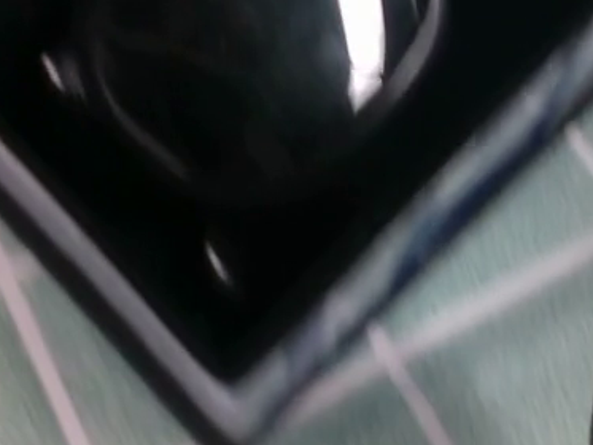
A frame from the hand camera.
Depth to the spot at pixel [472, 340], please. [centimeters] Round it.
17
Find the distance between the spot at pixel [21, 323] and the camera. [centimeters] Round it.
17
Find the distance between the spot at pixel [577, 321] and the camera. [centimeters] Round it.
17
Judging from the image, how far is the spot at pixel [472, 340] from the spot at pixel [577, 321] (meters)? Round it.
0.02
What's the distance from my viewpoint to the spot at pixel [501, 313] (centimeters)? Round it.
17
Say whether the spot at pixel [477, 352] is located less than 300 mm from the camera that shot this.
yes
